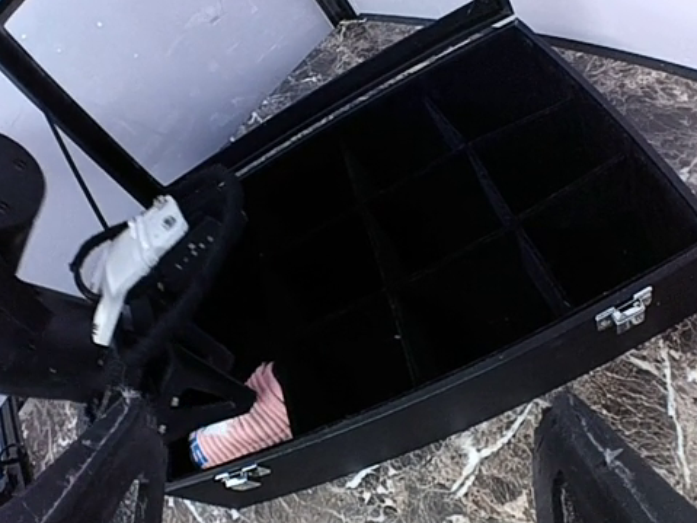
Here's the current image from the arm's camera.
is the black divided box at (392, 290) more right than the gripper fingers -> yes
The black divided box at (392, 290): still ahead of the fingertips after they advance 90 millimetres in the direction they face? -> yes
